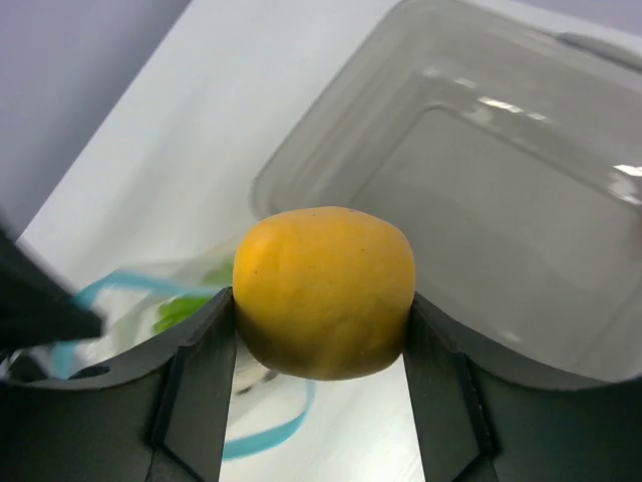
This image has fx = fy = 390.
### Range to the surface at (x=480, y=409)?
The camera is separated from the surface at (x=480, y=409) by 7.3 centimetres.

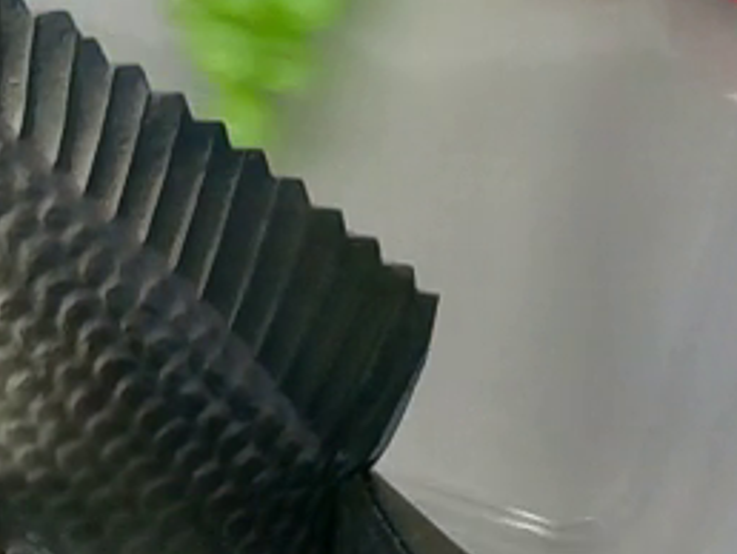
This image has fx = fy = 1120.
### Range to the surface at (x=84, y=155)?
The camera is separated from the surface at (x=84, y=155) by 12.1 centimetres.

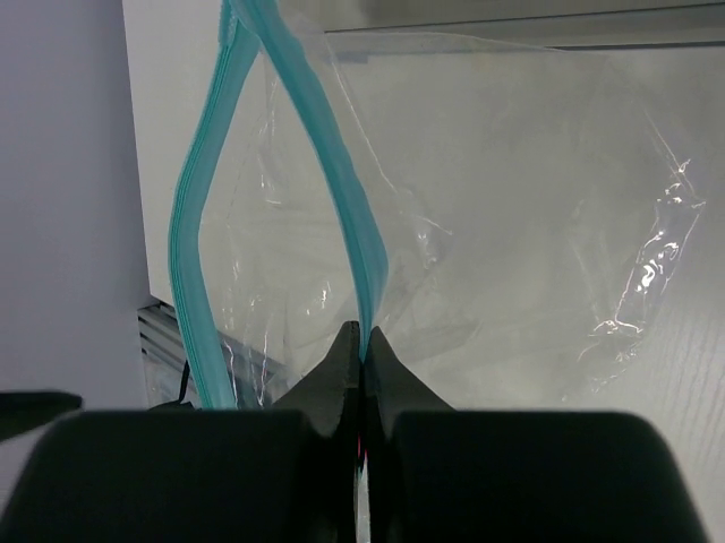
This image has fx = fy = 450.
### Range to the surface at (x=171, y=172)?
The camera is separated from the surface at (x=171, y=172) by 57.1 centimetres.

